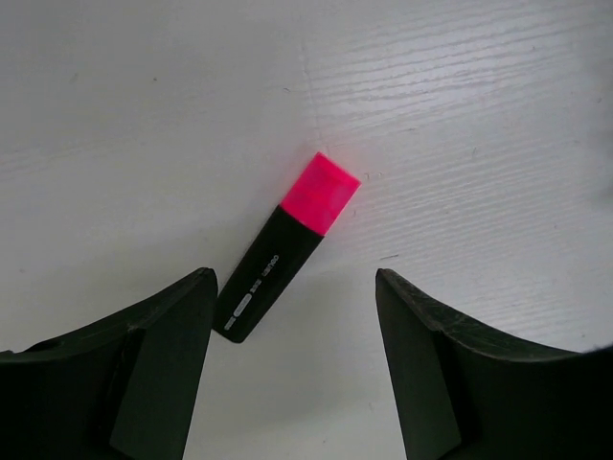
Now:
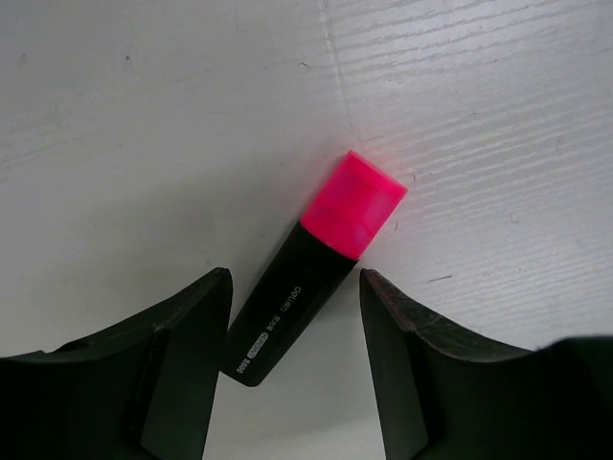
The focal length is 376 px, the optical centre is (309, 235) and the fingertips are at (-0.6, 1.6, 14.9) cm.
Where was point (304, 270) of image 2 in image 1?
[282, 242]
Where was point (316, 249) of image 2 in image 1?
[292, 226]
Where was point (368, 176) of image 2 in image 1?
[333, 172]
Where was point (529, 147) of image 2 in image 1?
[453, 155]
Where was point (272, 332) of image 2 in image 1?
[255, 293]
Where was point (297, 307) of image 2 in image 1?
[275, 272]
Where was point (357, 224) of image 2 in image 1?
[325, 208]
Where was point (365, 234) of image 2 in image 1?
[330, 216]
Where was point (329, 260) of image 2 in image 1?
[303, 235]
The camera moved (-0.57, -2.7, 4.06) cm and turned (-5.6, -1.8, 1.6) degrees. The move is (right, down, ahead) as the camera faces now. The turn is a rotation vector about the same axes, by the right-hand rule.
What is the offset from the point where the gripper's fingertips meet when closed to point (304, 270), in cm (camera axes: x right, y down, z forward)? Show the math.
In image 1: (282, 242)
Lens distortion: small
Without the rotation = (282, 242) rotated by (5.6, 1.8, -1.6) degrees = (293, 206)
Parallax in y = 206 - 270 = -64 px
Pixels from centre = 206 - 235 = -29 px
Depth = (focal length × move down - pixels from centre × move ahead) / parallax = (376 × (-2.7) - (-29) × 4.06) / (-64) = (-1015.2 - (-117.74)) / (-64) = -897.46 / (-64) = 14.0 cm
Right of the camera = (x - centre x) × depth / focal length = (304 - 309) × 14.0 / 376 = -0.2 cm
Down from the camera = (y - centre y) × depth / focal length = (270 - 235) × 14.0 / 376 = 1.3 cm
Offset = (right, down, depth) - fingertips = (-0.2, 1.3, 14.0) - (-0.6, 1.6, 14.9) = (0.4, -0.3, -0.9) cm
If I closed now, would that point be between the fingertips? yes
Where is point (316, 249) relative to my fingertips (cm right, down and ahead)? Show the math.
In image 1: (292, 226)
Lens distortion: small
Without the rotation = (292, 226) rotated by (5.6, 1.8, -1.6) degrees = (303, 189)
Parallax in y = 189 - 249 = -60 px
Pixels from centre = 189 - 235 = -46 px
Depth = (focal length × move down - pixels from centre × move ahead) / parallax = (376 × (-2.7) - (-46) × 4.06) / (-60) = (-1015.2 - (-186.76)) / (-60) = -828.44 / (-60) = 13.8 cm
Right of the camera = (x - centre x) × depth / focal length = (316 - 309) × 13.8 / 376 = 0.3 cm
Down from the camera = (y - centre y) × depth / focal length = (249 - 235) × 13.8 / 376 = 0.5 cm
Offset = (right, down, depth) - fingertips = (0.3, 0.5, 13.8) - (-0.6, 1.6, 14.9) = (0.9, -1.1, -1.1) cm
If I closed now, would that point be between the fingertips? maybe
